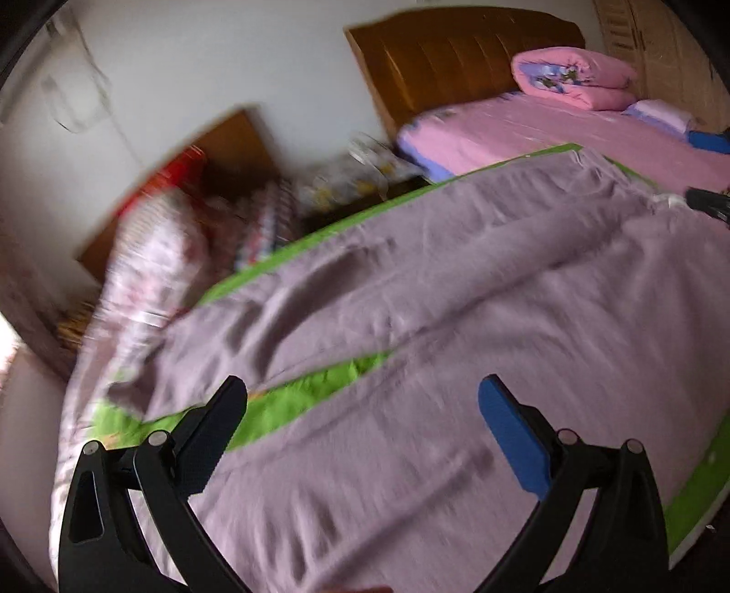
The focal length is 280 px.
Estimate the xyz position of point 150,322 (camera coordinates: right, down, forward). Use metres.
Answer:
(-0.642, 0.061, 0.681)

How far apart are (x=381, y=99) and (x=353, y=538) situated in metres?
1.493

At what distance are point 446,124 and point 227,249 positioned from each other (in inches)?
36.81

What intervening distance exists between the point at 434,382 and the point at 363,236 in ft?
0.740

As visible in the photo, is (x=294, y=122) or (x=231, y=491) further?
(x=294, y=122)

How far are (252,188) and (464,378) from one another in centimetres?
143.8

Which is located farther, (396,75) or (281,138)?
(281,138)

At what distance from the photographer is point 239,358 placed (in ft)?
0.879

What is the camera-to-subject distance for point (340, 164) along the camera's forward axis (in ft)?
3.888

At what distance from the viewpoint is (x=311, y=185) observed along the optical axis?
1.126m

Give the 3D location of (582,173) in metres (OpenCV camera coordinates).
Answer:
(0.340, -0.200, 0.304)

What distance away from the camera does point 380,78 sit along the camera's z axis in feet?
3.401

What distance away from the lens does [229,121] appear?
3.433 feet

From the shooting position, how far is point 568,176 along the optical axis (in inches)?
12.31

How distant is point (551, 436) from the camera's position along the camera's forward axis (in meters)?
0.064

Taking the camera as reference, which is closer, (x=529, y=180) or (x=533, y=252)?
(x=533, y=252)

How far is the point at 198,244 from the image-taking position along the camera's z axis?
0.901 m

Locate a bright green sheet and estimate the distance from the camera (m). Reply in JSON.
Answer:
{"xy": [320, 379], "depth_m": 0.243}
